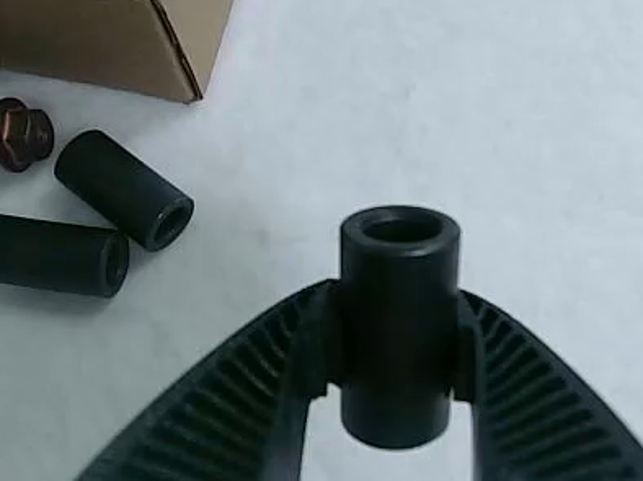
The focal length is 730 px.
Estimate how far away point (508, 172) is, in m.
0.217
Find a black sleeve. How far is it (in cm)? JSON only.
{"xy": [400, 317], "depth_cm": 11.8}
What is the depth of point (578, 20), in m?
0.237
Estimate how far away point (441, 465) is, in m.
0.186
